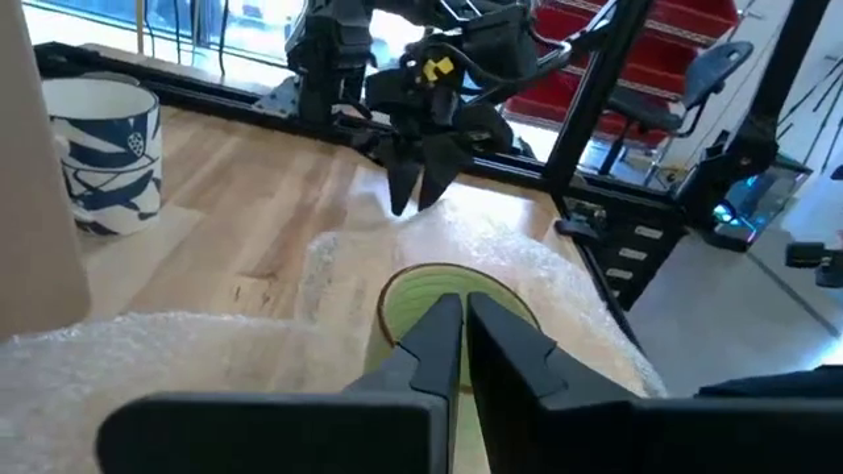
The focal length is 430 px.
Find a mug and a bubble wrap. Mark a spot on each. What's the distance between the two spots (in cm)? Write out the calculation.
Mug: at (112, 195), depth ≈ 32.5 cm
Bubble wrap: at (358, 254), depth ≈ 42.1 cm
Offset across the image ≈ 18.2 cm
Depth offset = 42.1 − 32.5 = 9.6 cm
Total distance = √(offset across the image² + depth offset²) = √(18.2² + 9.6²) = 20.6 cm
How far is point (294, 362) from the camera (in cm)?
30.2
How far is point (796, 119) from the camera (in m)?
3.04
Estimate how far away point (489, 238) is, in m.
0.51
